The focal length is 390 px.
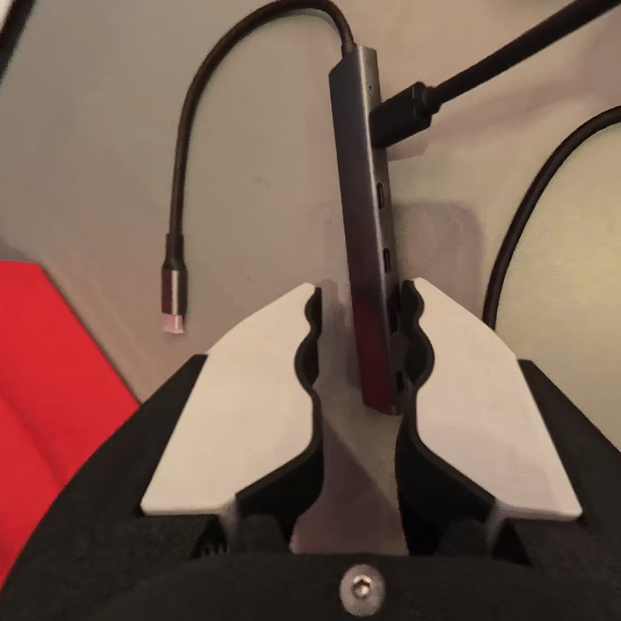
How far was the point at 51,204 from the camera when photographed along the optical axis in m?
0.231

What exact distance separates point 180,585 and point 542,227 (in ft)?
0.422

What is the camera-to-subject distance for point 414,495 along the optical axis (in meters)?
0.071

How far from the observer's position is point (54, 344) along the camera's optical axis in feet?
0.681

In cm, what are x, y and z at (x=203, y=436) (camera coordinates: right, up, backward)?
(-1.9, -2.4, -7.7)

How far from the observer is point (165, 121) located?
188mm

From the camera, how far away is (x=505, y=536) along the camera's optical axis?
5.8 centimetres

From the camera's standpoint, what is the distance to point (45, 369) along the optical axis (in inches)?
7.68

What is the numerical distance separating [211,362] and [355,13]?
132 mm

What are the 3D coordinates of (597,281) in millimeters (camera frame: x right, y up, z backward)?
(92, 9, -112)

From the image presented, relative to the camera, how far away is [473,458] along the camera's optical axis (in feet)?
0.218

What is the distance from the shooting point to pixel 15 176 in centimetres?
24.1

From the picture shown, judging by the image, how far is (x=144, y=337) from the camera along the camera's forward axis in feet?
0.691

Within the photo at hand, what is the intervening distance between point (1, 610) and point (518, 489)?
74 millimetres

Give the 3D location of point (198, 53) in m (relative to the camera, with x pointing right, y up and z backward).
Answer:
(-0.044, 0.107, -0.175)
